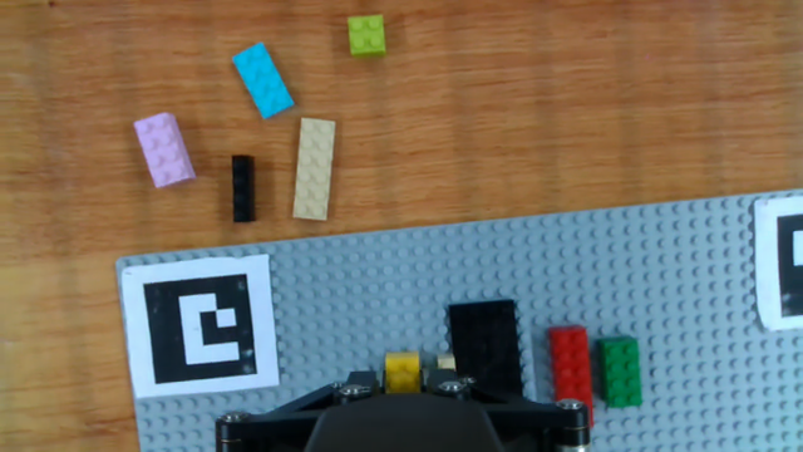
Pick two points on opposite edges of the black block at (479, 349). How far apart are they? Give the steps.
True span ≈ 3.1 cm
Edge pixels: (453, 352), (517, 347)
Span in pixels = sqrt((517 - 453)^2 + (352 - 347)^2) = 64 px
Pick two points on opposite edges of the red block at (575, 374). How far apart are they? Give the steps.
True span ≈ 1.7 cm
Edge pixels: (554, 377), (590, 373)
Span in pixels = sqrt((590 - 554)^2 + (377 - 373)^2) = 36 px
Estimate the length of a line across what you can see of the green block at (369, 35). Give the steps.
True span ≈ 1.6 cm
Edge pixels: (349, 37), (384, 35)
Span in pixels = sqrt((384 - 349)^2 + (37 - 35)^2) = 35 px
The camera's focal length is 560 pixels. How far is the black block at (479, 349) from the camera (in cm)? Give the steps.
Distance = focal length * true span / span in pixels = 560 * 3.1 / 64 = 27.1 cm
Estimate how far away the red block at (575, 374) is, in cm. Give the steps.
Distance = focal length * true span / span in pixels = 560 * 1.7 / 36 = 26.4 cm
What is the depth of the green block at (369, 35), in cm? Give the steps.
Distance = focal length * true span / span in pixels = 560 * 1.6 / 35 = 25.6 cm
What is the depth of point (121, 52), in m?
0.274
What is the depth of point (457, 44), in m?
0.274
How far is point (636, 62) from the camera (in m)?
0.275
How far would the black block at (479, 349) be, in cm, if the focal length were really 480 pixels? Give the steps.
Distance = focal length * true span / span in pixels = 480 * 3.1 / 64 = 23.2 cm
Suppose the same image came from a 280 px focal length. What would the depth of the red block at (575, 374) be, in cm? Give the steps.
Distance = focal length * true span / span in pixels = 280 * 1.7 / 36 = 13.2 cm
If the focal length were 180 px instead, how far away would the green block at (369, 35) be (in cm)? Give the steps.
Distance = focal length * true span / span in pixels = 180 * 1.6 / 35 = 8.2 cm
